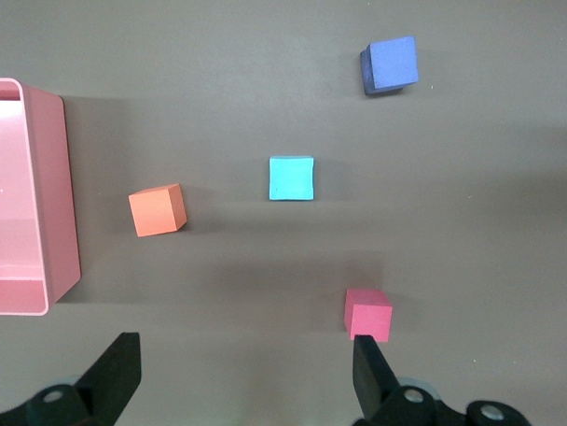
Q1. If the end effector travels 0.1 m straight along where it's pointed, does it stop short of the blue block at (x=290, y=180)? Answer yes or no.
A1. Yes

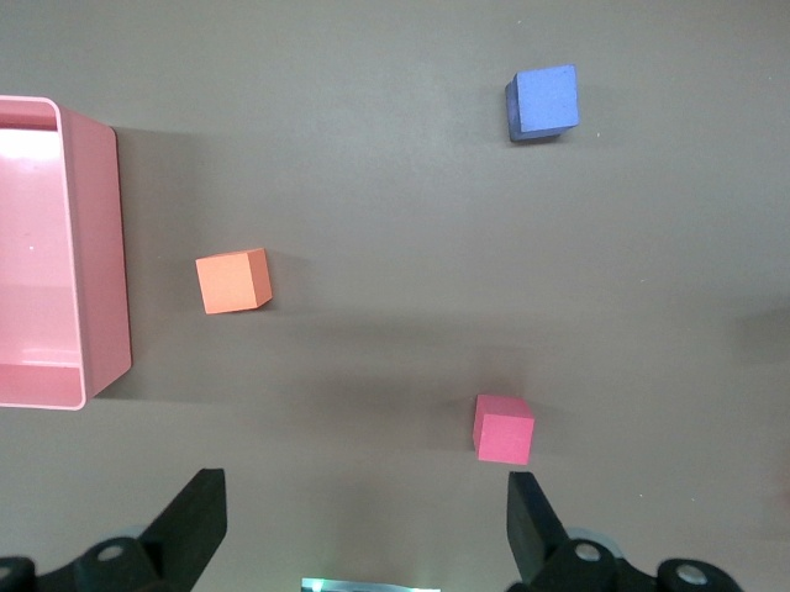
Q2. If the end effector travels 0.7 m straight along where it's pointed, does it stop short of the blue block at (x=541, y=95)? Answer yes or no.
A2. No

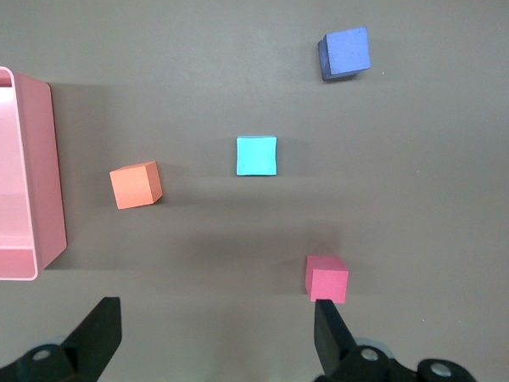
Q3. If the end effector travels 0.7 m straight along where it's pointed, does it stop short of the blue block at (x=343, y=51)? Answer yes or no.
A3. No

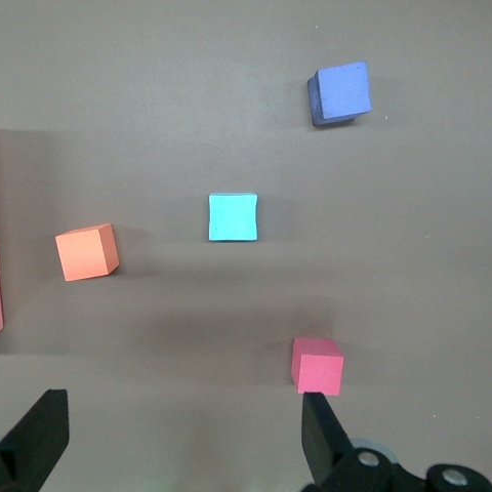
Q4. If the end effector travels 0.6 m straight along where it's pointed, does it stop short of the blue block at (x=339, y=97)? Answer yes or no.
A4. No

